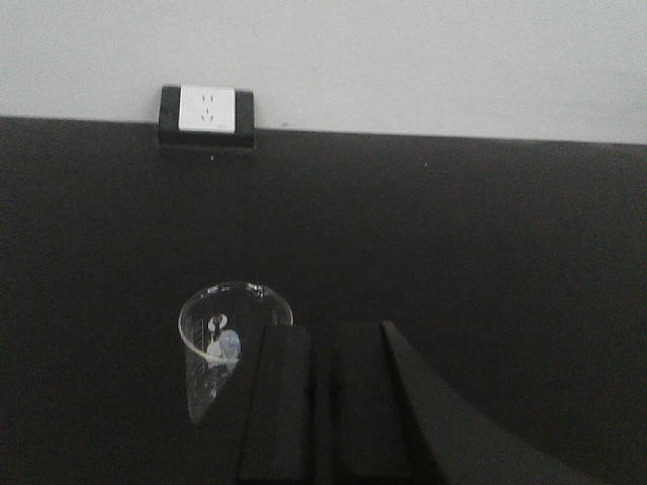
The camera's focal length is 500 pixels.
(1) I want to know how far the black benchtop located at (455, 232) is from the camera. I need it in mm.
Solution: Roughly 632 mm.
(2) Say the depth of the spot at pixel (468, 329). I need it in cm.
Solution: Roughly 48.2 cm.
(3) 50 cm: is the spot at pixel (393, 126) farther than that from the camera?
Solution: Yes.
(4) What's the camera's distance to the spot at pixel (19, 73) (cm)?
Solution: Roughly 76.4 cm.
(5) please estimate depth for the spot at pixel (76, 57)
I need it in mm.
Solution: Roughly 762 mm.
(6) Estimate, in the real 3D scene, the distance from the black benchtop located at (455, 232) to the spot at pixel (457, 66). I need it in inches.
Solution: Roughly 14.0 in.
